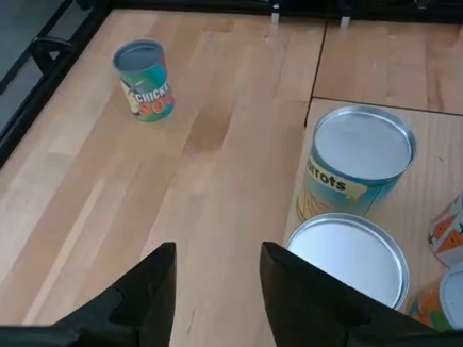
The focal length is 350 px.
Prompt: To reach the soup can @ 142,79, which is stationary, would the white-topped can @ 347,267 move closer to the camera or farther from the camera?
Response: farther

Prompt: For a robot that picked up the soup can @ 142,79, which way would it carry it to reach the white-topped can @ 347,267, left or right in the frame?
Response: right

Prompt: To put the white-topped can @ 347,267 at the soup can @ 142,79, which way in the frame must it move? Answer with up or down.
Response: up

